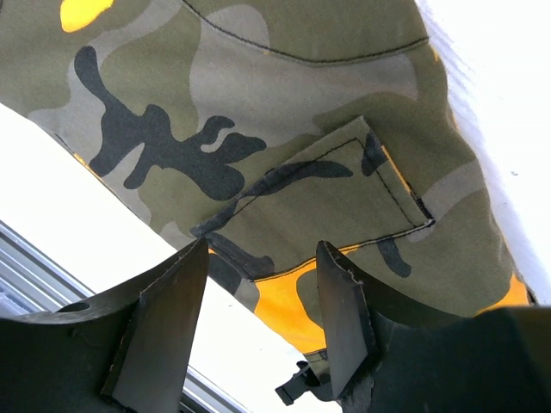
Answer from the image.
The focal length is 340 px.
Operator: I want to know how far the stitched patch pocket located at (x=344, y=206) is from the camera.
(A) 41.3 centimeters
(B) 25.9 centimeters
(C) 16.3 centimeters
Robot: (C)
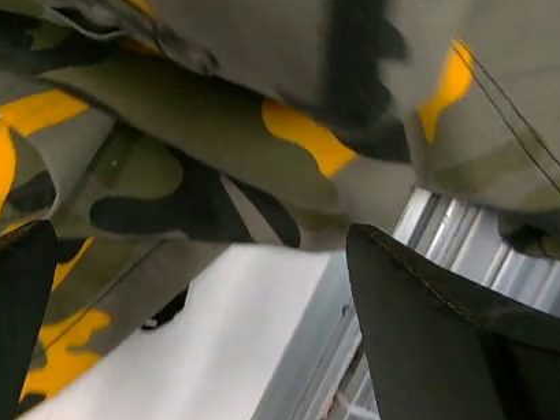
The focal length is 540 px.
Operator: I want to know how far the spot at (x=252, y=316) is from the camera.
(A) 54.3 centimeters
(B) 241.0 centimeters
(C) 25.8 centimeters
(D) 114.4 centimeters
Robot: (C)
